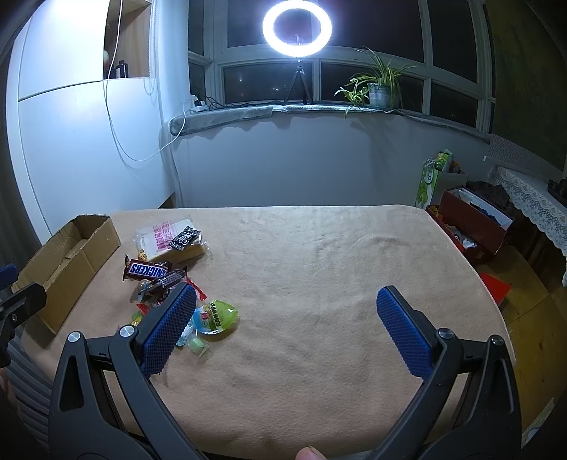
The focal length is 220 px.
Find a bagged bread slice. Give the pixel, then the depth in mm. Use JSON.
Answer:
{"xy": [156, 237], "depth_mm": 312}

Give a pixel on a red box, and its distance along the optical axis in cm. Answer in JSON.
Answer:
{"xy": [471, 226], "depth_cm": 56.3}

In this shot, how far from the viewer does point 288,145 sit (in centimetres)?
79.2

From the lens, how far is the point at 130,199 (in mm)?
600

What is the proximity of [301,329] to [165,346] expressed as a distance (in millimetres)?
180

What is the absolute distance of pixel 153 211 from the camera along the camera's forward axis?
469 millimetres

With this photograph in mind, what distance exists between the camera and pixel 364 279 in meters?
0.282

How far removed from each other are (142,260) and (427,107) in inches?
75.72

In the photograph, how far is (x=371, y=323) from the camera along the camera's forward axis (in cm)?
22.1

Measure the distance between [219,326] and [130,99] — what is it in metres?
0.756

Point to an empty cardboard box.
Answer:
(60, 262)

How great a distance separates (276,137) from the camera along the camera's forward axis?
2.550 feet

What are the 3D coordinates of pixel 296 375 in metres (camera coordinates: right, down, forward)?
(0.012, 0.148, 0.176)

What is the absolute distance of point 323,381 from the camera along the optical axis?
0.551ft

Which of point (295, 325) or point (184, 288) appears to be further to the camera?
point (295, 325)

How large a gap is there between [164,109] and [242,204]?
0.551 meters

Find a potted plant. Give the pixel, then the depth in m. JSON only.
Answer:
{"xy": [379, 88], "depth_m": 0.648}

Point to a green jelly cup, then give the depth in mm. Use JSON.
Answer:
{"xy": [214, 315], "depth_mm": 219}

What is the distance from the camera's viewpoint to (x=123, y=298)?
0.806ft

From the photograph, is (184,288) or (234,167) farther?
(234,167)

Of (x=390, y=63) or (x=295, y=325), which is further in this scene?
(x=390, y=63)

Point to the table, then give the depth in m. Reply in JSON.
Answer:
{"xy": [319, 265], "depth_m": 0.312}

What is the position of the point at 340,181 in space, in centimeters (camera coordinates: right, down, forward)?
(22.7, -17.6, 85.7)
